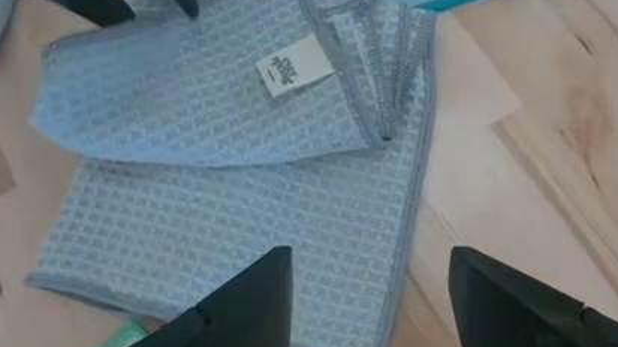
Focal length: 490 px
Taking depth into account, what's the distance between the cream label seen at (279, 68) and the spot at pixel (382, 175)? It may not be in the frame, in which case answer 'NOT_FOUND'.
Approx. 7.6 cm.
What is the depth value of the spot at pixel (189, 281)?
Approx. 25.4 cm.
